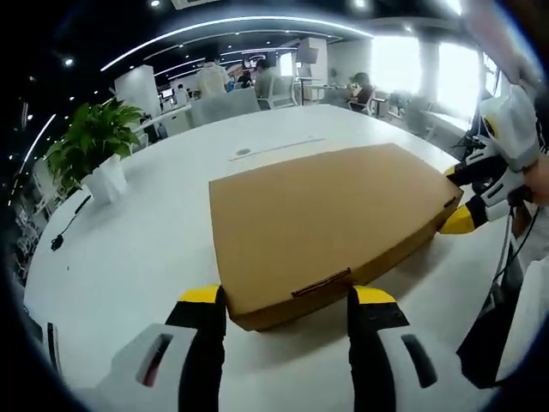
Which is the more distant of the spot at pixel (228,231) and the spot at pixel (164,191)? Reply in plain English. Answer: Probably the spot at pixel (164,191).
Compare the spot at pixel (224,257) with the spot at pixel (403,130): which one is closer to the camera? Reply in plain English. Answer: Closer: the spot at pixel (224,257)
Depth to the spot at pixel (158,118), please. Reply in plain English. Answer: About 2.465 m.
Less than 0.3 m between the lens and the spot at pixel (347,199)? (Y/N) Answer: Y
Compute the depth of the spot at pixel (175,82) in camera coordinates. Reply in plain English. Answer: Its depth is about 4.030 m.
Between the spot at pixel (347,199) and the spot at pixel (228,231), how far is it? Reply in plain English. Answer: Best guess: 0.110 m.
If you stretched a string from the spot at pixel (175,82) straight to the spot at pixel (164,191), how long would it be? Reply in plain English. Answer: The distance is about 6.360 m.
